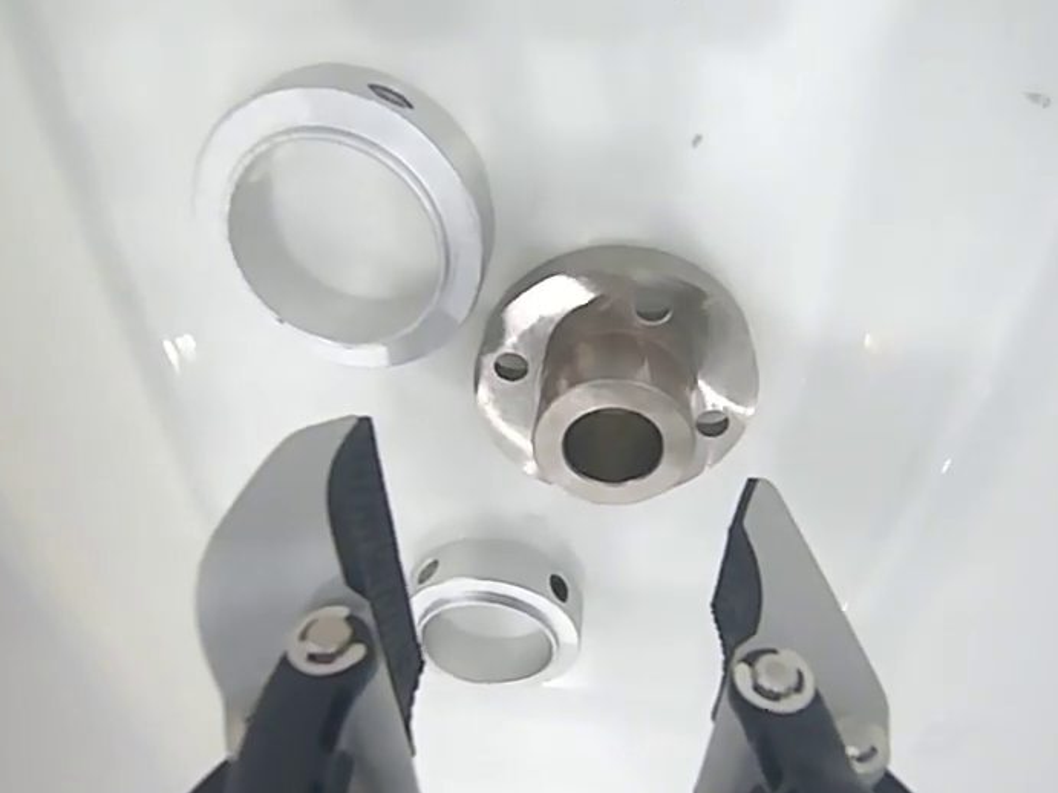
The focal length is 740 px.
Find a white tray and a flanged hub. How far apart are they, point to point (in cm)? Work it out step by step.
White tray: at (974, 140), depth ≈ 11.6 cm
Flanged hub: at (614, 377), depth ≈ 12.6 cm
Difference across the image ≈ 6.9 cm
Depth difference = 12.6 − 11.6 = 1.0 cm
Straight-line distance = √(difference across the image² + depth difference²) = √(6.9² + 1.0²) = 7.0 cm
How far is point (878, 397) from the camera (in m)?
0.150
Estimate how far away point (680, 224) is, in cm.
12.9
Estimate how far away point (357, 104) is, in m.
0.109
